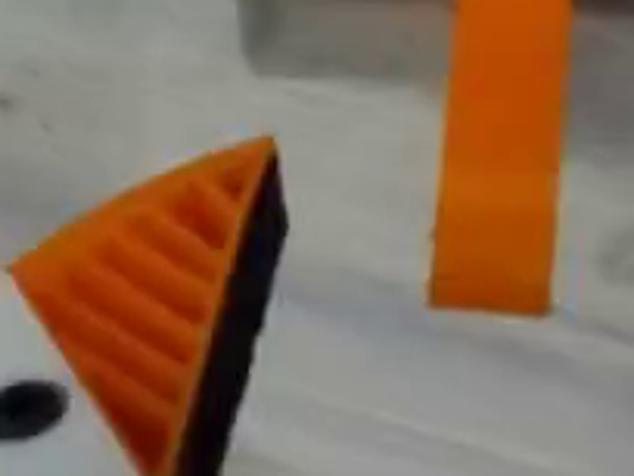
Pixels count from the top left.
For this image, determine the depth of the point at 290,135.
About 277 millimetres

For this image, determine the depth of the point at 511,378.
About 315 millimetres

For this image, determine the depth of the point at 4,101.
About 287 millimetres

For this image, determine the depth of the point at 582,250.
About 282 millimetres

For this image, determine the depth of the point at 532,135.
About 178 millimetres

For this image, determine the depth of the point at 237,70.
About 268 millimetres

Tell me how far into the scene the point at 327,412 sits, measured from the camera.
About 338 millimetres

